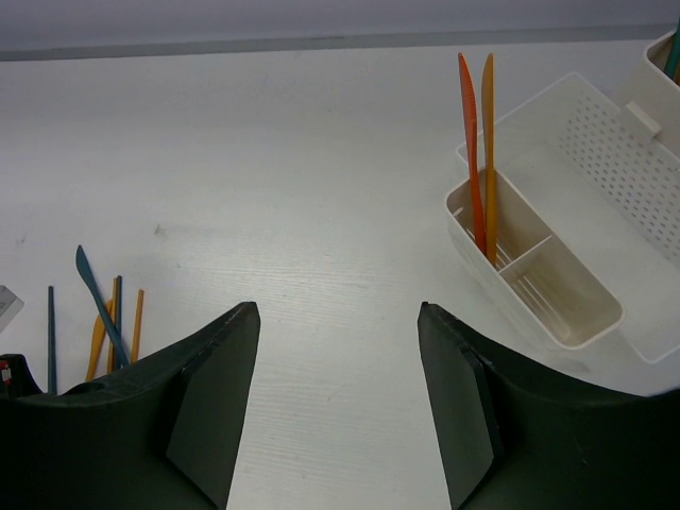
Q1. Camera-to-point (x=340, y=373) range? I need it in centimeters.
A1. ~39.1 cm.

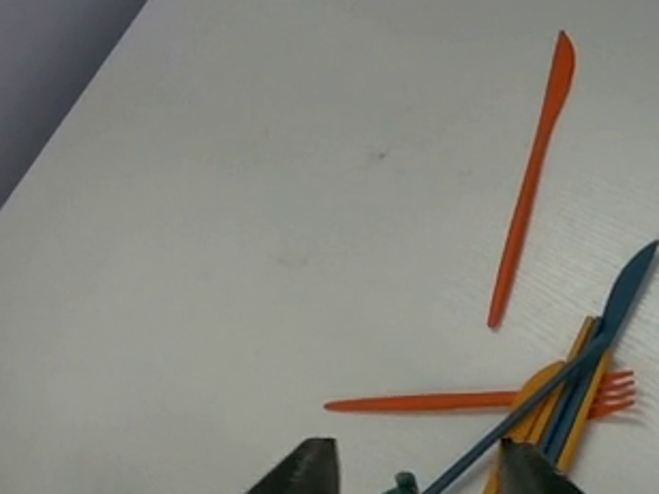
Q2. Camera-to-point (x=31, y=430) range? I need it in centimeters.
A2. ~59.0 cm.

